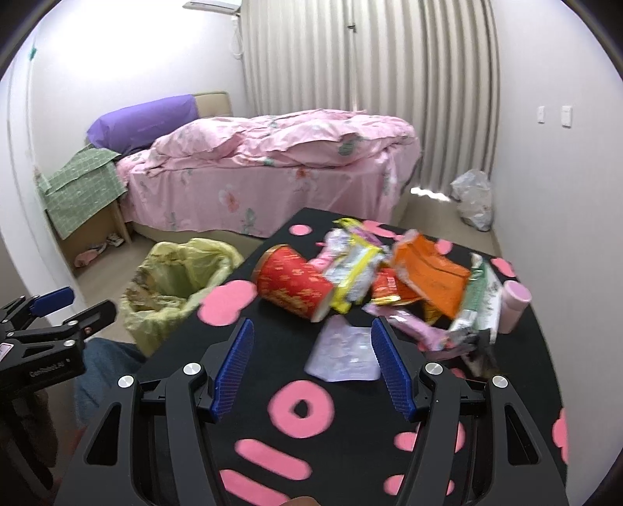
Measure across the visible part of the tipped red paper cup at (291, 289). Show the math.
Physical size: about 6.2 cm
Edges: (282, 307), (307, 260)
Size in the image = sqrt((307 - 282)^2 + (307 - 260)^2) = 53 px
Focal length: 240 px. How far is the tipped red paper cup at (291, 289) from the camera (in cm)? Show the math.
Depth = focal length * physical size / size in the image = 240 * 6.2 / 53 = 28.1 cm
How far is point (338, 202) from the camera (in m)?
0.62
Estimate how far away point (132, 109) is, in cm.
130.6
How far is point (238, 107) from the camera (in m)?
2.41
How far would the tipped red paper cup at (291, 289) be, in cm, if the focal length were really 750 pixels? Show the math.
Depth = focal length * physical size / size in the image = 750 * 6.2 / 53 = 87.7 cm
